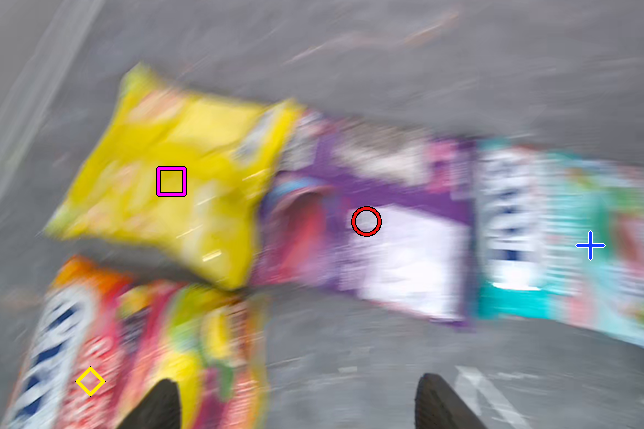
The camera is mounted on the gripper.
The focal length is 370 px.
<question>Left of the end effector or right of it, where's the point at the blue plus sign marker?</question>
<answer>Right</answer>
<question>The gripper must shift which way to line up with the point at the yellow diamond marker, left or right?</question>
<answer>Left</answer>
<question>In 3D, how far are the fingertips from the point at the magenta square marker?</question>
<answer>0.168m</answer>
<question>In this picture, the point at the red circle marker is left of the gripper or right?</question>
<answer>Right</answer>
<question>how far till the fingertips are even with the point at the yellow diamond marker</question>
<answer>0.078m</answer>
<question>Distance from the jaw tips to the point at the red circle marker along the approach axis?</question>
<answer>0.145m</answer>
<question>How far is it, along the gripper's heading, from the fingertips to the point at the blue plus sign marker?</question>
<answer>0.134m</answer>
